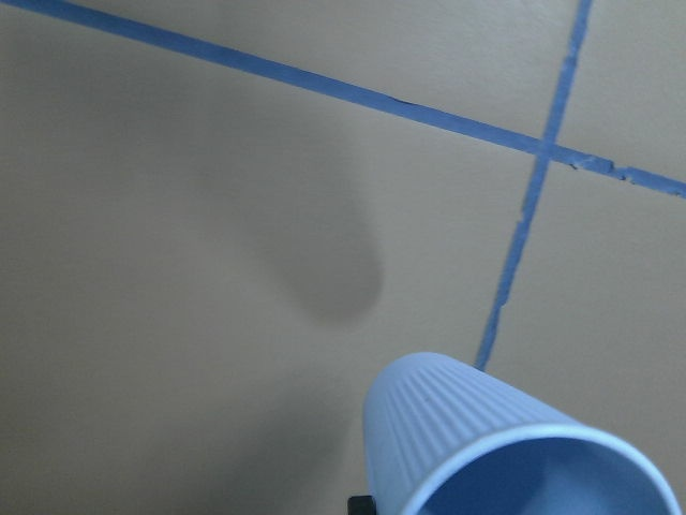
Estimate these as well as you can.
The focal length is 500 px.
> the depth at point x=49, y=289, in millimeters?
288 mm.
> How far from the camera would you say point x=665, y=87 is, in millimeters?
That's 318 mm.
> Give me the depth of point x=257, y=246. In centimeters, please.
Point x=257, y=246 sits about 30.0 cm away.
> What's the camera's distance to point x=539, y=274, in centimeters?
It's 32.4 cm away.
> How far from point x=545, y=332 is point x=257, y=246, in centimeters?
They're about 19.5 cm apart.
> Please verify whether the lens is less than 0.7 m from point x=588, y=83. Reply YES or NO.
YES
